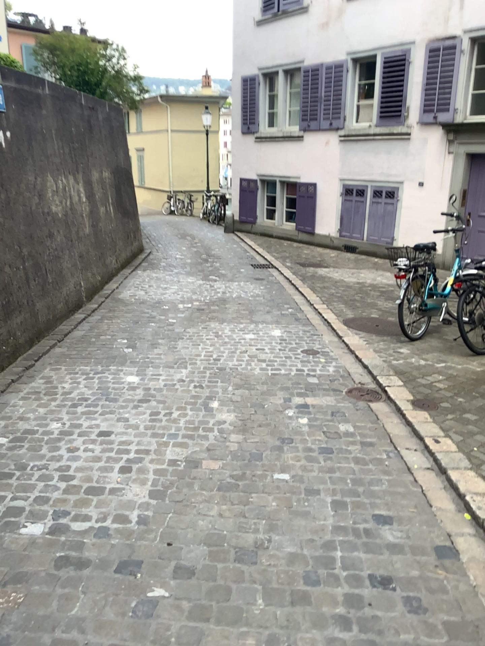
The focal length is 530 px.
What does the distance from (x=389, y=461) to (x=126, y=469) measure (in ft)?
4.82

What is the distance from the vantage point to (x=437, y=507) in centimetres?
263

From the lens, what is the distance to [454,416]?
3.52 m

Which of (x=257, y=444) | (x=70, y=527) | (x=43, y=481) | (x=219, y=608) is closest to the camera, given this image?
(x=219, y=608)

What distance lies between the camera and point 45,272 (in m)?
4.90

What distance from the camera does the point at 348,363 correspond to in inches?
181

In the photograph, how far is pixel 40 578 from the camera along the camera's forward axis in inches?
79.8

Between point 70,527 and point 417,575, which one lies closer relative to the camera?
point 417,575

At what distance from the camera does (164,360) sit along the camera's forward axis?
441 cm

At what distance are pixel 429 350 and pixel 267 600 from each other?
340cm

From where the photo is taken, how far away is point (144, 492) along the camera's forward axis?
2.62m

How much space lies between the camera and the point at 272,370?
4.36m

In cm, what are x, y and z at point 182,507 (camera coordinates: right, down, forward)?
(-28, 91, 252)

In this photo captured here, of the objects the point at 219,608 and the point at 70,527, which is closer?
the point at 219,608

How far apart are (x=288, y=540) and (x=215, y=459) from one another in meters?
0.75

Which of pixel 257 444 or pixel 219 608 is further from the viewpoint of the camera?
pixel 257 444

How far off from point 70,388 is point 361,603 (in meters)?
2.53

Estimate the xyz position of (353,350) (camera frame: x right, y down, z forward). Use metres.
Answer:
(1.03, 0.32, 4.89)

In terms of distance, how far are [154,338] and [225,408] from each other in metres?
1.54

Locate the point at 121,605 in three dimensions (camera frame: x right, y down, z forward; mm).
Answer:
(-431, 1039, 1901)

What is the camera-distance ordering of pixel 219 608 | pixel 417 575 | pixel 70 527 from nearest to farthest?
pixel 219 608
pixel 417 575
pixel 70 527

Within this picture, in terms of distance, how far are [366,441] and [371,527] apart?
0.85 meters

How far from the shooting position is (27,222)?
475 cm
